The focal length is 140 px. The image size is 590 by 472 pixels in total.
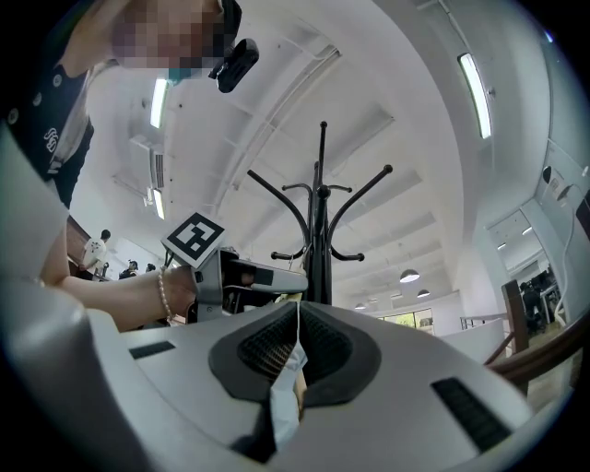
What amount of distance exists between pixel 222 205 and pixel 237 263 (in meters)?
3.37

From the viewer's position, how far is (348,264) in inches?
183.88

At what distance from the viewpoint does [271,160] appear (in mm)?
2243

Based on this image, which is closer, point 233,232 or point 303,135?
point 303,135

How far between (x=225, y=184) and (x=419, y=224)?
4.76m

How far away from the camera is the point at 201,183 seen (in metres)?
2.57

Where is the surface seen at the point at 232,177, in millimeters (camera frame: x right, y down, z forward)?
(-1268, -1107, 2399)

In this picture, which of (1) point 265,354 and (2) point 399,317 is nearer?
(1) point 265,354

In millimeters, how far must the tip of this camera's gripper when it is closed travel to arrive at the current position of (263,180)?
284

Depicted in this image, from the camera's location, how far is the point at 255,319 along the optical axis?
2.80 inches

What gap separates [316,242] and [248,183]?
9.198 ft

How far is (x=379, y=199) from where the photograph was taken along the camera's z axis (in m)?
2.77

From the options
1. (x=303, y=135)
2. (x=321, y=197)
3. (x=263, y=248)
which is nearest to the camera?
(x=321, y=197)

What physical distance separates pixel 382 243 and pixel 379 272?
149.9 cm

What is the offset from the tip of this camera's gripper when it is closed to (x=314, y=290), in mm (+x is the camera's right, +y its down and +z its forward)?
(32, 36, 107)

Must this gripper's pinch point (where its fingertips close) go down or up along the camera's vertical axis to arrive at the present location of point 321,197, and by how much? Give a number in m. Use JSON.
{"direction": "up", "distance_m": 0.106}

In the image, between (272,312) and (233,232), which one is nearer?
(272,312)

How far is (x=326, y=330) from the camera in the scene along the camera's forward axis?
0.07m

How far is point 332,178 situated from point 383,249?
2802 mm

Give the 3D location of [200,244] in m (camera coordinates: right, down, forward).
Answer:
(-0.109, 0.010, 0.135)

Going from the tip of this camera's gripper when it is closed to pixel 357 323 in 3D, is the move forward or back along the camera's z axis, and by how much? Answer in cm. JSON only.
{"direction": "back", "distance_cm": 4.0}

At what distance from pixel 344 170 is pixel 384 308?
576.9 centimetres

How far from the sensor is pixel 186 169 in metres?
2.24

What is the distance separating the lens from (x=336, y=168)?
2204 mm

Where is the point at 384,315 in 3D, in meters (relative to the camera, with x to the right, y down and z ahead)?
(3.696, 3.476, 4.969)

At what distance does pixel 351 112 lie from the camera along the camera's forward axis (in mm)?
1543

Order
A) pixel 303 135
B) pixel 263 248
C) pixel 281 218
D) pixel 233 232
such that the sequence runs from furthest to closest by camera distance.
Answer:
pixel 263 248 → pixel 233 232 → pixel 281 218 → pixel 303 135
